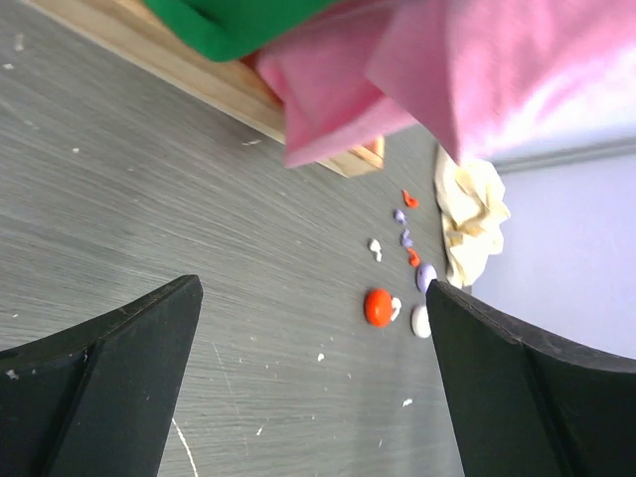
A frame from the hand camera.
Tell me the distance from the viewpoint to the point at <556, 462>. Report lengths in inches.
Approximately 2.9 inches.
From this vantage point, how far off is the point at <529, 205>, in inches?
The camera is 35.6 inches from the point at <529, 205>.
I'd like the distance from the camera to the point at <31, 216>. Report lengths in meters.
It's about 0.229 meters away.
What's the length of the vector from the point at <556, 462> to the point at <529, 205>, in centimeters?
Straight line: 95.1 centimeters.
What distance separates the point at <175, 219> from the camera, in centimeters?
Roughly 30.5 centimeters.
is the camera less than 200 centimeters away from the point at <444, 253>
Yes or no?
Yes
